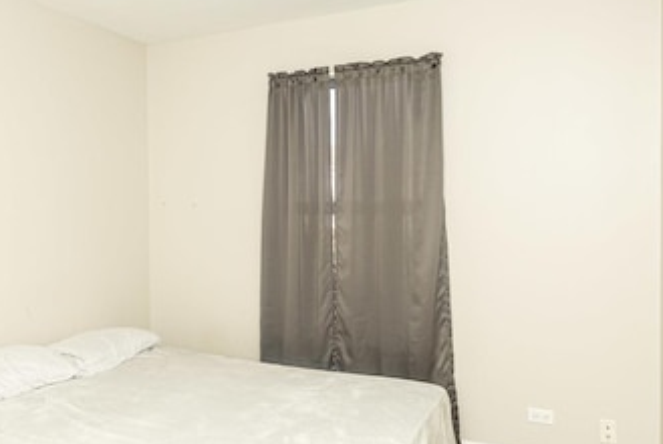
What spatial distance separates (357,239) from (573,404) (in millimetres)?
1436

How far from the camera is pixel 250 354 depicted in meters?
4.18

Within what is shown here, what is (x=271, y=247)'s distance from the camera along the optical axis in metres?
4.03

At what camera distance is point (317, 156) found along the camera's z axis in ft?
13.0

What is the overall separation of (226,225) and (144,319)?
935 mm

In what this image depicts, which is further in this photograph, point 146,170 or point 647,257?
point 146,170

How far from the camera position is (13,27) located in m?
3.24

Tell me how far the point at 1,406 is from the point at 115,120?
221 cm

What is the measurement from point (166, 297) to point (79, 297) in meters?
0.80

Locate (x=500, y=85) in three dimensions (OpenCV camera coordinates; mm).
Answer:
(872, -720, 3694)

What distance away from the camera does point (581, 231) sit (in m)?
3.54

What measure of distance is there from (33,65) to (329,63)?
1.76 metres

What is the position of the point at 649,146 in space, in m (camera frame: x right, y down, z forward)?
(1.50, -0.35, 3.45)

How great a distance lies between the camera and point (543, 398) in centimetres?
360

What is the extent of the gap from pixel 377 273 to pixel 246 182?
1.09 metres

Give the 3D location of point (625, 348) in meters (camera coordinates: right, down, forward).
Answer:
(1.44, 0.65, 3.47)

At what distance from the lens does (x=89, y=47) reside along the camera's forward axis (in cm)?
385

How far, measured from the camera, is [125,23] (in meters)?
3.90

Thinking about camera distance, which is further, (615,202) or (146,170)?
(146,170)

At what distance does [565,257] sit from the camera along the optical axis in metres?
3.57

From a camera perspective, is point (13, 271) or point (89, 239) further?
point (89, 239)
